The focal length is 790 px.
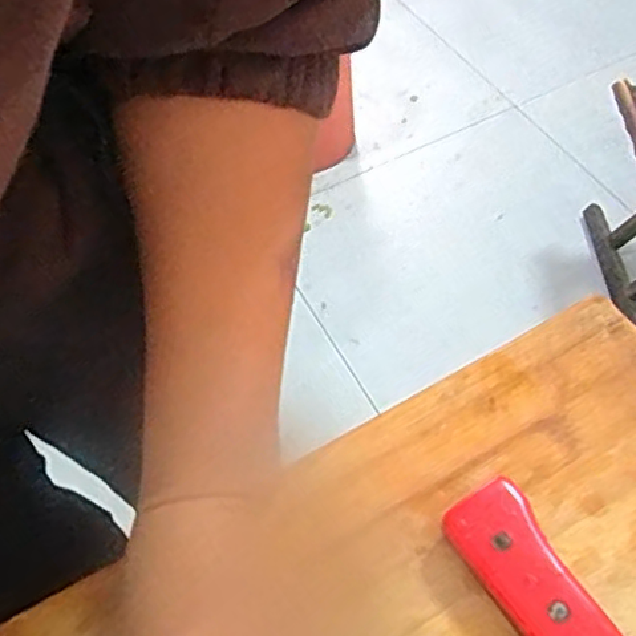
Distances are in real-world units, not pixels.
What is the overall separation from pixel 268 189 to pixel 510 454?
0.146 metres

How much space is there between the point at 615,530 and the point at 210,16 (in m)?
0.230

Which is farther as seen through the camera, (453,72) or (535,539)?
(453,72)

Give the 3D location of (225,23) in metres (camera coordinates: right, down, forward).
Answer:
(-0.027, -0.086, 0.230)

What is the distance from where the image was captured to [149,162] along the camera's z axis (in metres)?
0.267

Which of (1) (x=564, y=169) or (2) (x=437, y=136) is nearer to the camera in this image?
(1) (x=564, y=169)

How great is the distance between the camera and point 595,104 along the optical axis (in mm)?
1443

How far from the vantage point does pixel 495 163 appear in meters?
1.479

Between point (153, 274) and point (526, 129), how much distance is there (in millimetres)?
1341

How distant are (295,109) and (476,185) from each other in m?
1.241

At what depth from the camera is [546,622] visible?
264mm

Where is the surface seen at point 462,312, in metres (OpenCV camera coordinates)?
(0.243, -0.010, 1.306)

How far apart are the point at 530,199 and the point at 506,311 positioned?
0.792 feet

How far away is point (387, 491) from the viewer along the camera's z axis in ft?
1.047

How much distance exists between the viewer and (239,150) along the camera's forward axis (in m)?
0.266

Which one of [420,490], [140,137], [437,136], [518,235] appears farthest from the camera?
[437,136]

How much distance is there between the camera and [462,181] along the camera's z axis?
4.866ft

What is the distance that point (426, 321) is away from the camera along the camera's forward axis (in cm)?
130.6

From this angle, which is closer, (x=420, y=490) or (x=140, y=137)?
(x=140, y=137)

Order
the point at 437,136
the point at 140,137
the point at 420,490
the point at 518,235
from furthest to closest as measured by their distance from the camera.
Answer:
the point at 437,136
the point at 518,235
the point at 420,490
the point at 140,137

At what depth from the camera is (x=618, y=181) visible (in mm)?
1335

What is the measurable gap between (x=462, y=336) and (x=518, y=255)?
196mm

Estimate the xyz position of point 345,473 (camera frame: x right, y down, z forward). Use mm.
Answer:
(12, 63, 325)
